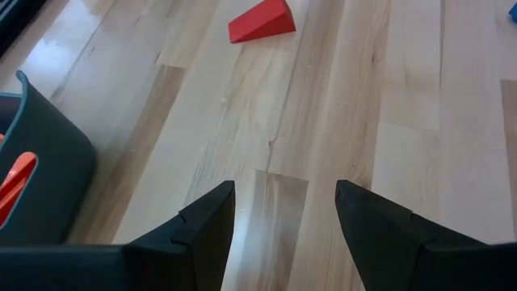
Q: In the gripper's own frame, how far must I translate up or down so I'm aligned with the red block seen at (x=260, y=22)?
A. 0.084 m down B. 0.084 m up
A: B
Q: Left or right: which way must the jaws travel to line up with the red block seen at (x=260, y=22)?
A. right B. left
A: B
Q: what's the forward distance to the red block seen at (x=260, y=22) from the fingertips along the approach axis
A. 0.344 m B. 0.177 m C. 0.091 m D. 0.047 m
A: B
